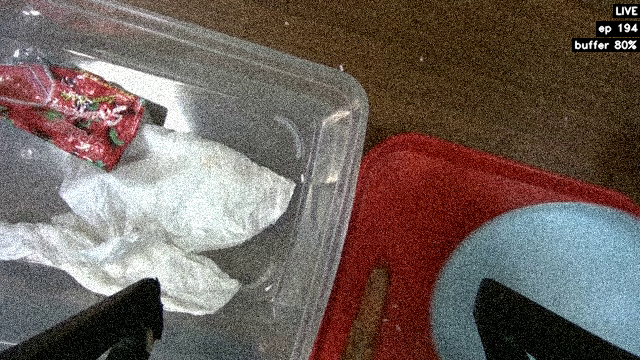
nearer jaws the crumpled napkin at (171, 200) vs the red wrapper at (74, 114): the crumpled napkin
